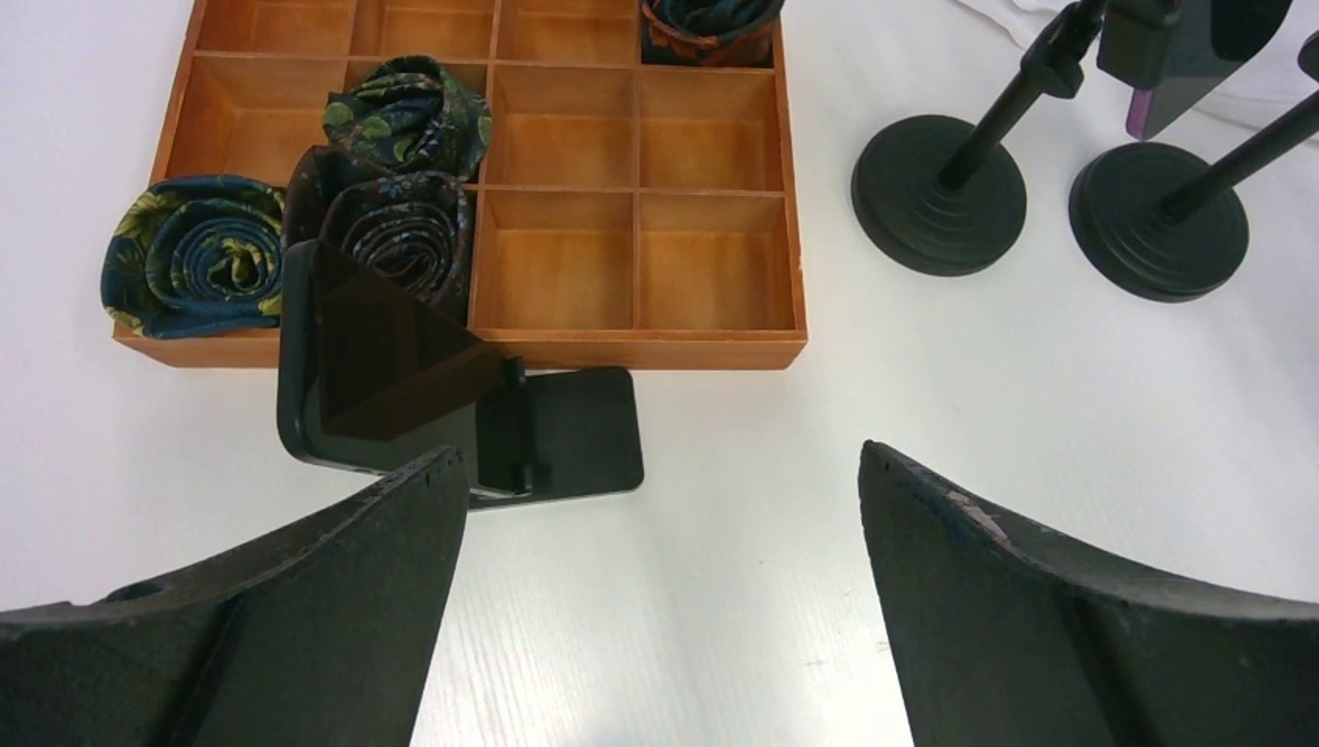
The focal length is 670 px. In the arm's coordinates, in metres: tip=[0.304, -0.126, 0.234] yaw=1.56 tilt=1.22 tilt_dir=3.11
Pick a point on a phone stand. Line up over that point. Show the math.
Phone stand: at (1161, 224)
Spot straight below the gripper: (643, 548)
Error right in the picture ≈ 0.328 m
Error up in the picture ≈ 0.199 m
Picture right, in the arm's axes = (cos(yaw), sin(yaw)) = (cos(1.56), sin(1.56)) = (0.011, 1.000)
Picture up, in the arm's axes = (-sin(yaw), cos(yaw)) = (-1.000, 0.011)
Move = error right · picture right + error up · picture up = 0.328 · (0.011, 1.000) + 0.199 · (-1.000, 0.011) = (-0.195, 0.330) m
Target = tip + move = (0.304, -0.126) + (-0.195, 0.330) = (0.109, 0.204) m
Length of the move = √((-0.195)² + 0.330²) = 0.383 m
Lined up before moving (within 0.02 m)? 0.383 ≥ 0.02, so no
